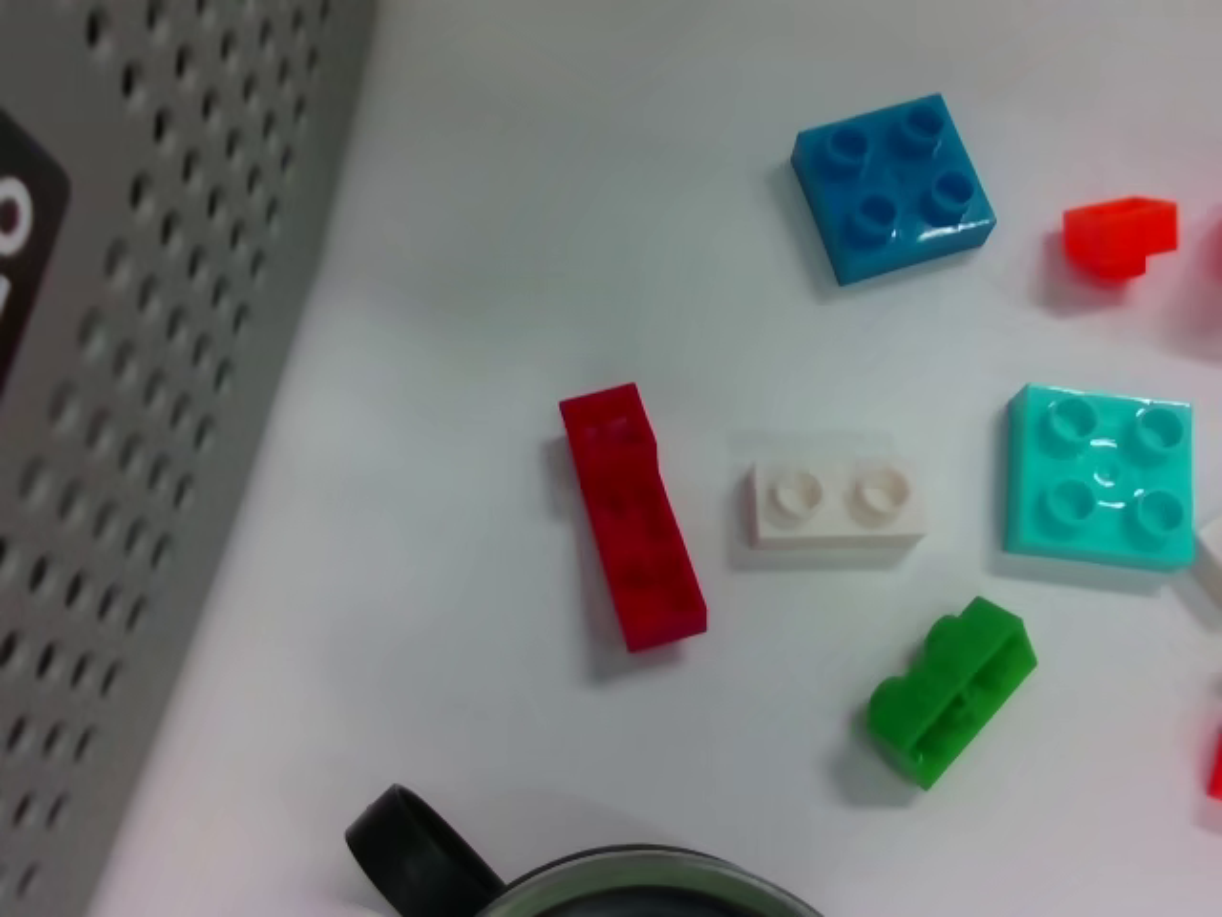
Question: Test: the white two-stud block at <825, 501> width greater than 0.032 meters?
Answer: Nope

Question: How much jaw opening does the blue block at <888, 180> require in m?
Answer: Approximately 0.033 meters

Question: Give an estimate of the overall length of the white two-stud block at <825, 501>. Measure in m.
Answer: Approximately 0.031 meters

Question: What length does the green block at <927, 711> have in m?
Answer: Approximately 0.032 meters

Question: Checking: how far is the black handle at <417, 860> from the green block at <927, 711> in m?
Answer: Approximately 0.088 meters

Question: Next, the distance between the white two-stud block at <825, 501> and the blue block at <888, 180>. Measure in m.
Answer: Approximately 0.069 meters

